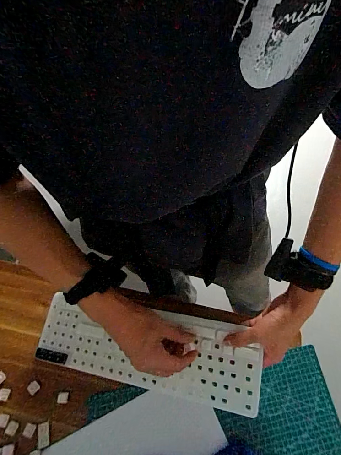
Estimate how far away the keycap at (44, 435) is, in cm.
48.9
